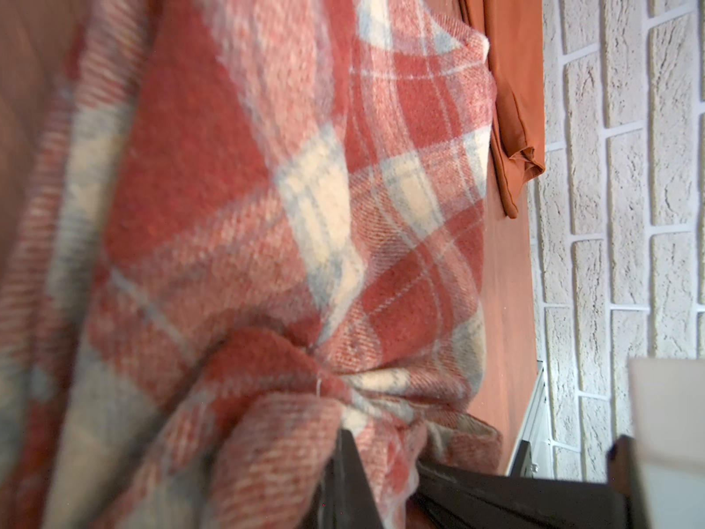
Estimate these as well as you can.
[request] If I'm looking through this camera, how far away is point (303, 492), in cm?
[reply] ~6 centimetres
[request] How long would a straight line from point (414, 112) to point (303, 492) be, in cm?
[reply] ~17 centimetres
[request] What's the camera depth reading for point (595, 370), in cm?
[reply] ~54 centimetres
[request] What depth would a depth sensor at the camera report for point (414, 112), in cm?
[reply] ~17 centimetres
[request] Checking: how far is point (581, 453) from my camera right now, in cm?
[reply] ~57 centimetres
